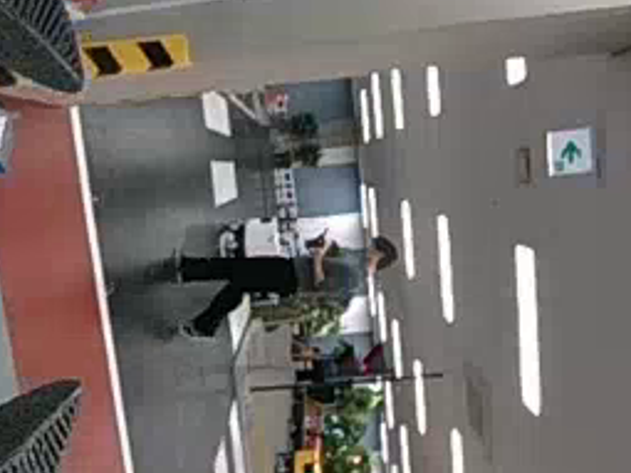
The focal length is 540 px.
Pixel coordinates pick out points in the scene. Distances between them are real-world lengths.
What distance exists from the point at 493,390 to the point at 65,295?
407.0 centimetres

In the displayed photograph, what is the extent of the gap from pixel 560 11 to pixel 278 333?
30.386 ft

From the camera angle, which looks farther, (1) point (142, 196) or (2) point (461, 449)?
(2) point (461, 449)

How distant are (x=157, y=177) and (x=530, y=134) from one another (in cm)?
279.3

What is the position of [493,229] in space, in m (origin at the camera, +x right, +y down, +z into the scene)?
(1.556, -0.064, 4.739)

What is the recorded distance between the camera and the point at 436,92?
20.563ft

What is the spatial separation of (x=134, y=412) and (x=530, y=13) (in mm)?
2928

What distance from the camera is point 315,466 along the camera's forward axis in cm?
904.0

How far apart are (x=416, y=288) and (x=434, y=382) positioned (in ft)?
4.936

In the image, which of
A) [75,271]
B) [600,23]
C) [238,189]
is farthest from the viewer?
[238,189]

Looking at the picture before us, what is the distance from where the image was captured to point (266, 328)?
9580 mm

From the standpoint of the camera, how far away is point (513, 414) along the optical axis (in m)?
4.658

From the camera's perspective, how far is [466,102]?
5180 millimetres

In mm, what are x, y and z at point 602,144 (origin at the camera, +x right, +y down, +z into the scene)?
(1509, -482, 2851)

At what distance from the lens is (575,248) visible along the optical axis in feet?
10.723

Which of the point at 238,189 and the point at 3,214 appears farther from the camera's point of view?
the point at 238,189

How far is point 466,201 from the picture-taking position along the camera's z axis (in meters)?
5.473

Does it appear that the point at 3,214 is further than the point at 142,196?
No

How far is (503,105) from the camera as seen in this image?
13.807 ft

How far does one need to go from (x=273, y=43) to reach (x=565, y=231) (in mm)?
2368

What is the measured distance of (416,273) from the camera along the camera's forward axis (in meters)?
8.435

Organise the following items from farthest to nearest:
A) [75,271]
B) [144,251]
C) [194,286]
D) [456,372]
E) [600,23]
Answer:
[456,372]
[194,286]
[144,251]
[75,271]
[600,23]

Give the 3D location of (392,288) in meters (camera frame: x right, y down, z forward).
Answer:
(1.594, 1.091, 11.291)
